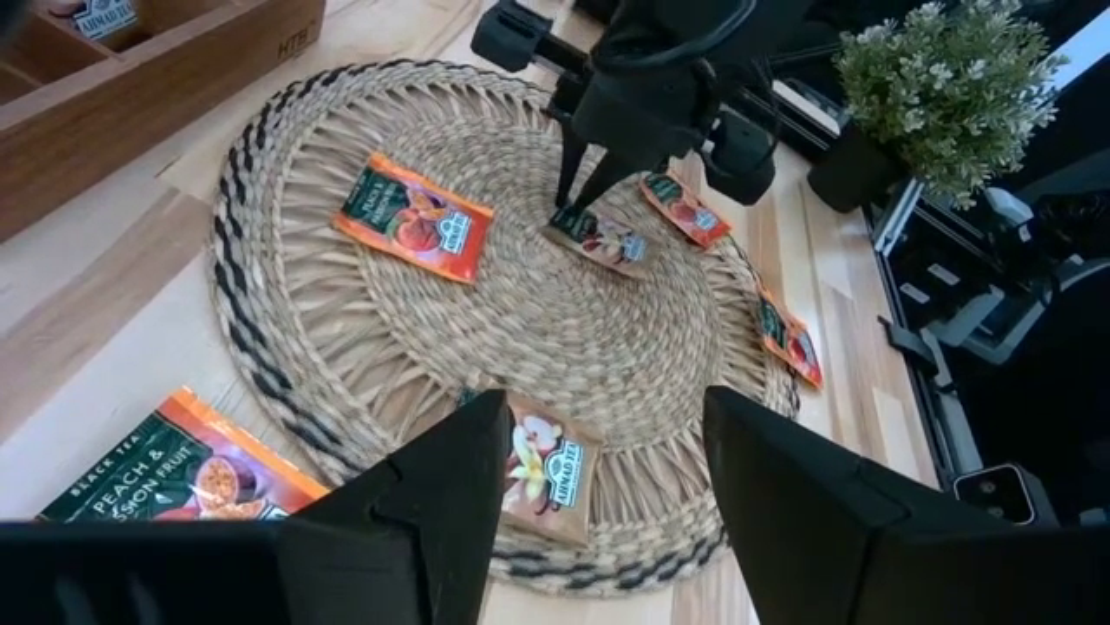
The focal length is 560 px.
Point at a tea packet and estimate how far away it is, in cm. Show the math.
Pixel: (406, 217)
Endpoints: (354, 190), (480, 252)
Size in pixels = √((480 − 354)² + (252 − 190)²) = 140 px
True size ≈ 7.5 cm
Depth = focal length × true size ÷ size in pixels = 560 × 7.5 ÷ 140 = 30.0 cm
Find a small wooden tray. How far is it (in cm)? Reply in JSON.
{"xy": [94, 101], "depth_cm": 22.1}
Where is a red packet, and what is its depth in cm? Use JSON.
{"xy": [788, 341], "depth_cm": 41.8}
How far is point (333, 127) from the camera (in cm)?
32.5
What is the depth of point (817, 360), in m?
0.444
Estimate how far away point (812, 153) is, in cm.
67.9
